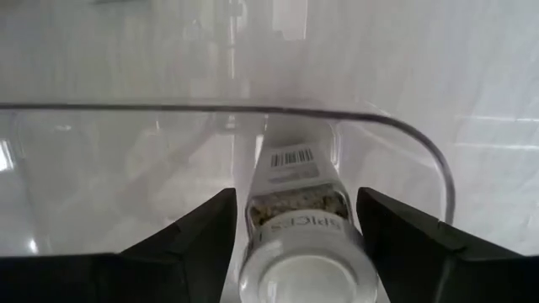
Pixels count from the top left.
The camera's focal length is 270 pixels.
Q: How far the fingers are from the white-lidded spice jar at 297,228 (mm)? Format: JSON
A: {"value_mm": 24}
